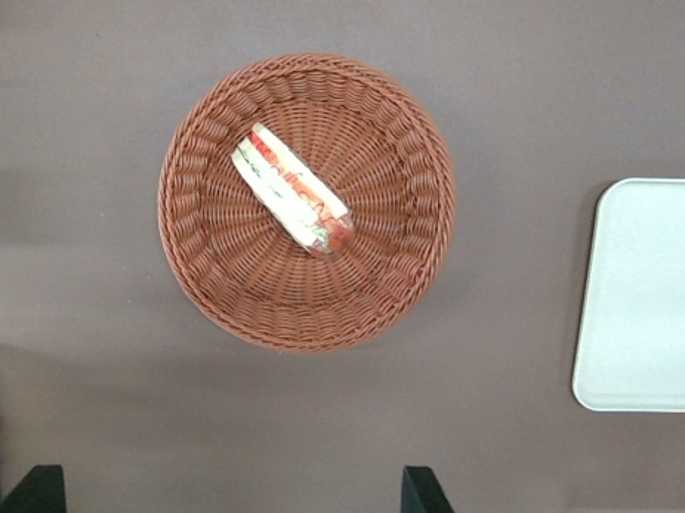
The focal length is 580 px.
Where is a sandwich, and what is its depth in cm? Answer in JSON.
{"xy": [292, 191], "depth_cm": 51.5}
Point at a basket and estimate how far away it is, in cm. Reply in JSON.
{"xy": [196, 269], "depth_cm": 59.5}
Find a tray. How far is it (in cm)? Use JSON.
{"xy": [670, 300], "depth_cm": 63.8}
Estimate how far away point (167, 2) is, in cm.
57.5
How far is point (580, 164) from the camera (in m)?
0.609
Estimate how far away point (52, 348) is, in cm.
65.2
